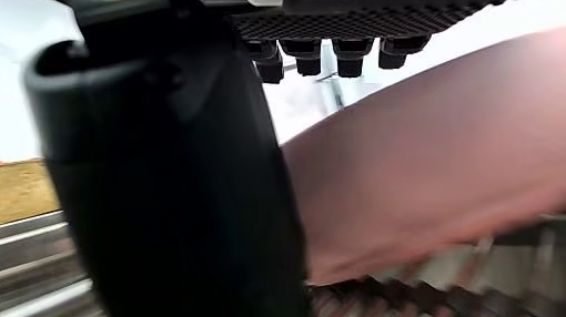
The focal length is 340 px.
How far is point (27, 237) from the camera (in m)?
0.462
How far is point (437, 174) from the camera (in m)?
0.081
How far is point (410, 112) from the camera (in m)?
0.082
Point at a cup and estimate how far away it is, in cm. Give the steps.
Position in the image: (465, 144)
Edges: (448, 62), (504, 228)
Size in the image = √((504 − 448)² + (228 − 62)²) = 175 px
Physical size ≈ 4.4 cm
Depth = focal length × physical size / size in the image = 340 × 4.4 / 175 = 8.5 cm
